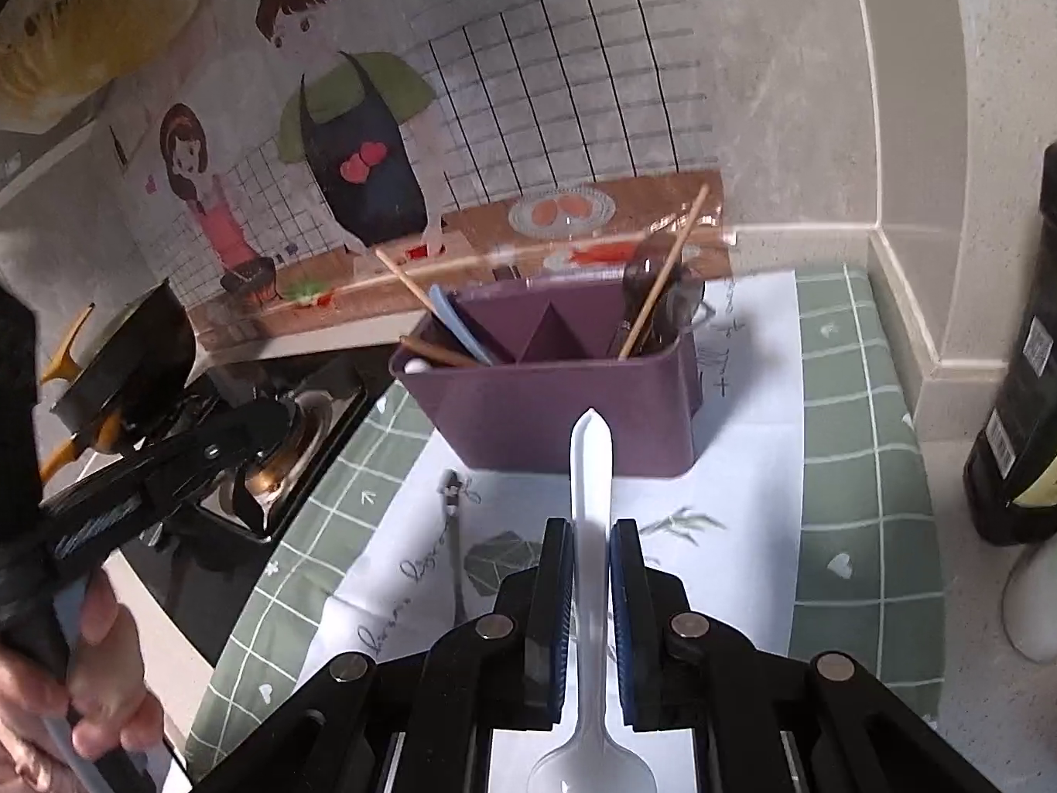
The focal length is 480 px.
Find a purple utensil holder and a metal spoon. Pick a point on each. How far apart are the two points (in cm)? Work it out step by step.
Purple utensil holder: at (547, 418), depth ~ 29.0 cm
Metal spoon: at (455, 558), depth ~ 30.3 cm
Difference across the image ~ 11.6 cm
Depth difference = 30.3 - 29.0 = 1.3 cm
Straight-line distance = sqrt(difference across the image**2 + depth difference**2) = sqrt(11.6**2 + 1.3**2) = 11.7 cm
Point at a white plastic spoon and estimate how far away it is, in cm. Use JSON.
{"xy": [589, 466], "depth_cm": 13.1}
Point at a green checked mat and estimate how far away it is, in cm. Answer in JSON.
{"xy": [857, 426], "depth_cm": 27.4}
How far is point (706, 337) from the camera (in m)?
0.395
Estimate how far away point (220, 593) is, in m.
0.319
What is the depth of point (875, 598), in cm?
20.2
